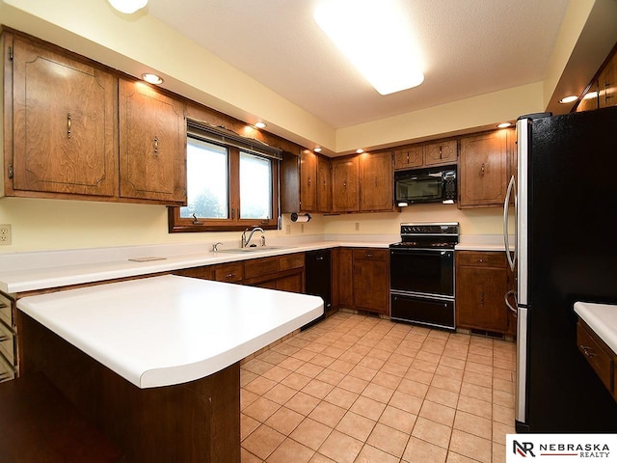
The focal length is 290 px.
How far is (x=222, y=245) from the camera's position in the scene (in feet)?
9.66

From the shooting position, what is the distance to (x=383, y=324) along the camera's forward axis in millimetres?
3395

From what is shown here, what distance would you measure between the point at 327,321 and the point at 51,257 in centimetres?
269

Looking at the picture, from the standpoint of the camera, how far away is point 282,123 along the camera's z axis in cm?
306

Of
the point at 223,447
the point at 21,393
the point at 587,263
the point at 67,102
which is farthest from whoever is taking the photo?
the point at 67,102

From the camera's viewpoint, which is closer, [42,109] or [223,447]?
[223,447]

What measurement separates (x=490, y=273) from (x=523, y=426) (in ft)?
5.34

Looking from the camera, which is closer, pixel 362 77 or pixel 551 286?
pixel 551 286

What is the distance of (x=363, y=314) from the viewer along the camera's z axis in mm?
3752

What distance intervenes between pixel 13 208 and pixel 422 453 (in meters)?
2.66

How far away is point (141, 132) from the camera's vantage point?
6.58 feet

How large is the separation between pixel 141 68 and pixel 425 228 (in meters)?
3.34

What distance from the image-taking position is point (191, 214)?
8.87 ft

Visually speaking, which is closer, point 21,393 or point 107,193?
point 21,393

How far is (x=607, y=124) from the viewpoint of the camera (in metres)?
1.36

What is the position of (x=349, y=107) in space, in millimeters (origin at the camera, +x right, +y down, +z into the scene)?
(478, -1446, 3346)

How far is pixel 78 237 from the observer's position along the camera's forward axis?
76.1 inches

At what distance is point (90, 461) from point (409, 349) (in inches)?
101

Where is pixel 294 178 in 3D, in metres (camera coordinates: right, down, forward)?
(-0.18, -0.67, 3.66)

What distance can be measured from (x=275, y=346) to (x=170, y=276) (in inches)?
59.5

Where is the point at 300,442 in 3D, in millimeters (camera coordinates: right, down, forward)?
(-45, 1150, 1565)

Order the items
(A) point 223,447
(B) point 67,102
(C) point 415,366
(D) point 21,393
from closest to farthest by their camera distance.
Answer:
1. (A) point 223,447
2. (D) point 21,393
3. (B) point 67,102
4. (C) point 415,366

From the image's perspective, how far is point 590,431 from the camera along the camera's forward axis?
1.36 m
